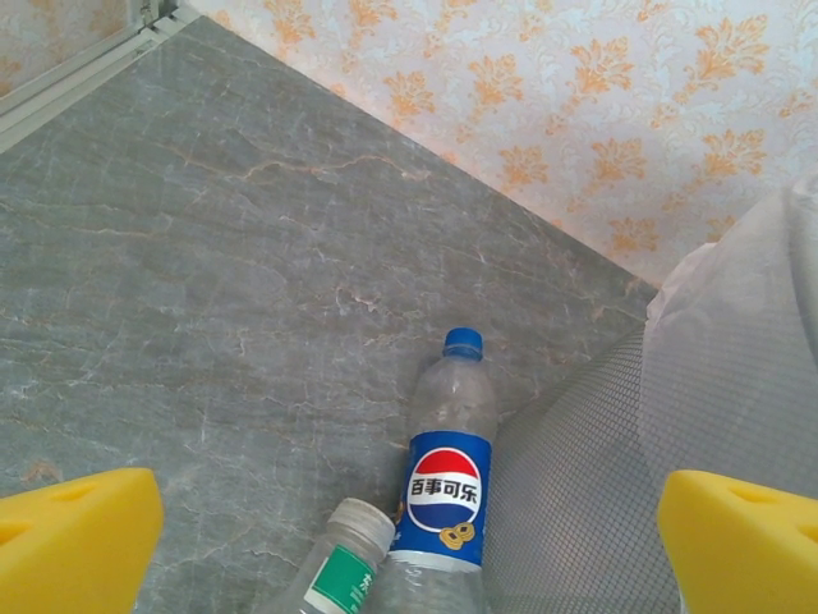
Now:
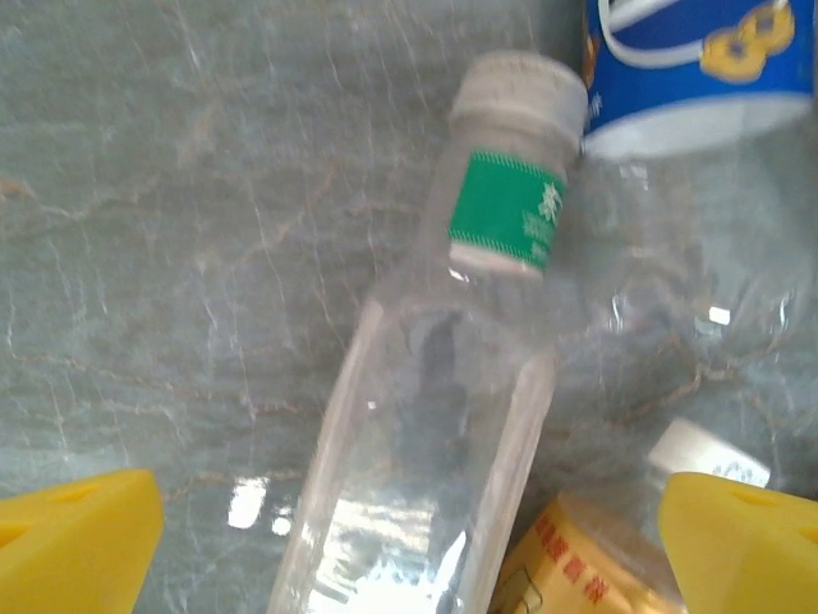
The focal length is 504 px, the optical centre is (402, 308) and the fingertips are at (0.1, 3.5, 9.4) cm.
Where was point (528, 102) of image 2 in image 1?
[367, 528]
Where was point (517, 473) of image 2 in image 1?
out of view
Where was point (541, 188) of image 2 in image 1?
[363, 576]
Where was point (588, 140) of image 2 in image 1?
[391, 552]
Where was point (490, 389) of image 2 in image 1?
out of view
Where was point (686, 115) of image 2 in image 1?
[432, 557]
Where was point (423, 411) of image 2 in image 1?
out of view
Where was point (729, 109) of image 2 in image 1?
[448, 560]
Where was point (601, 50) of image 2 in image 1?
[405, 510]
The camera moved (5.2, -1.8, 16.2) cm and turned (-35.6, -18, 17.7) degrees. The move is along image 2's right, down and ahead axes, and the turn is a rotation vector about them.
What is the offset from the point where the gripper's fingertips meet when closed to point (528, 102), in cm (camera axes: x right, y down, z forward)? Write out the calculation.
In image 1: (367, 528)
Lens distortion: small
Corrected for the turn = (367, 528) rotated by (35.6, 18, -17.7) degrees = (547, 180)
Disparity in y = 180 - 102 = 78 px
Pixels from centre = 180 - 308 = -128 px
Depth = (focal length × move down - pixels from centre × move ahead) / disparity = (504 × (-1.8) - (-128) × 16.2) / 78 = (-907.2 - (-2073.6)) / 78 = 1166.4 / 78 = 15.0 cm
Right of the camera = (x - centre x) × depth / focal length = (528 - 402) × 15.0 / 504 = 3.8 cm
Down from the camera = (y - centre y) × depth / focal length = (102 - 308) × 15.0 / 504 = -6.1 cm
Offset = (right, down, depth) - fingertips = (3.8, -6.1, 15.0) - (0.1, 3.5, 9.4) = (3.7, -9.6, 5.6) cm
Between the fingers? no
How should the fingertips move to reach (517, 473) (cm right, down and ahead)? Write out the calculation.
In image 1: out of view, so can't triangulate
Depth by eye ≈ 15.2 cm
Right of the camera = (x - centre x) × depth / focal length = (517 - 402) × 15.2 / 504 = 3.5 cm
Down from the camera = (y - centre y) × depth / focal length = (473 - 308) × 15.2 / 504 = 5.0 cm
Offset = (right, down, depth) - fingertips = (3.5, 5.0, 15.2) - (0.1, 3.5, 9.4) = (3.4, 1.5, 5.8) cm
Between the fingers? no
